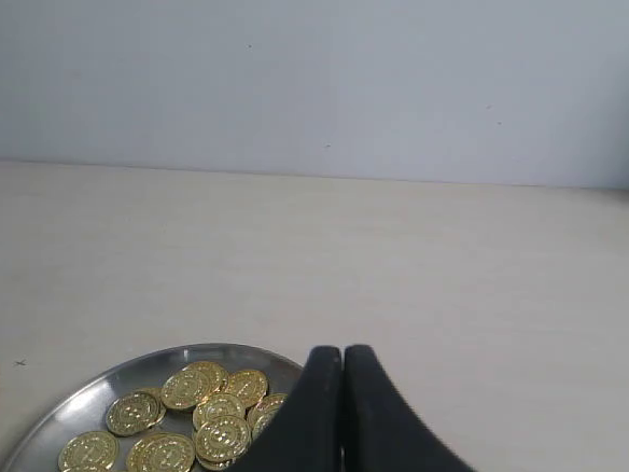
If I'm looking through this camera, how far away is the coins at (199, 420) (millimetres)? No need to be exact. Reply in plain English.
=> Depth: 352 mm.
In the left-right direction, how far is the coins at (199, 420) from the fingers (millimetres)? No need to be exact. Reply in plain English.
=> Just about 88 mm to the left.
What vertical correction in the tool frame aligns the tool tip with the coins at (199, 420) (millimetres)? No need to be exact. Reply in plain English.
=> 164 mm down relative to the gripper axis.
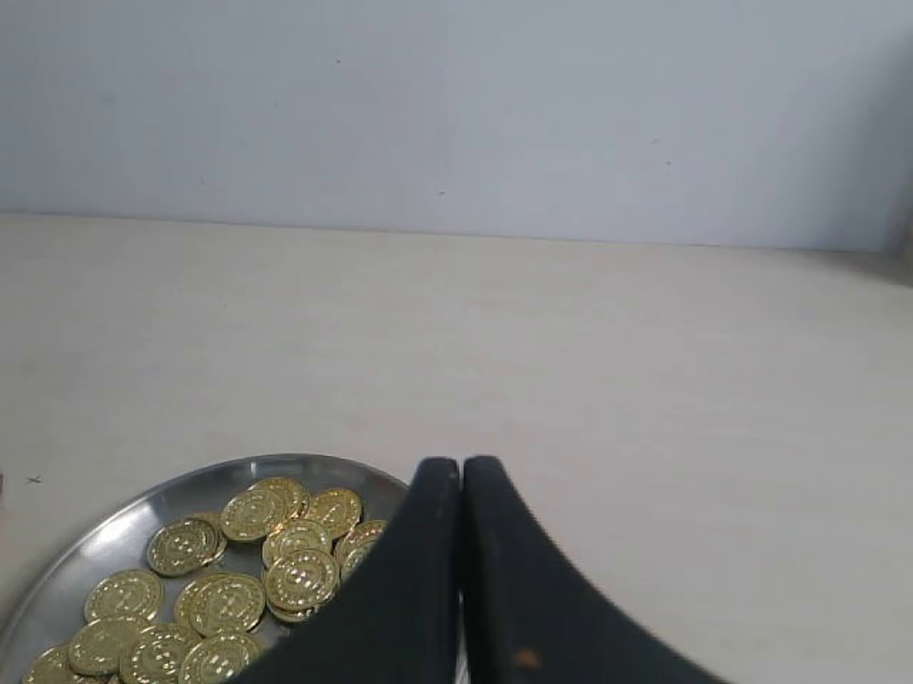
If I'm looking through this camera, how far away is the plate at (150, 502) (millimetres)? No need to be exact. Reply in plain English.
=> Depth: 379 mm.
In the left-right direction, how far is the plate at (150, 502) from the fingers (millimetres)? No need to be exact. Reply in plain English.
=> Just about 159 mm to the left.
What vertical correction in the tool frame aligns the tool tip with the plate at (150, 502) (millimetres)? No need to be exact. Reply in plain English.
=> 155 mm down relative to the gripper axis.
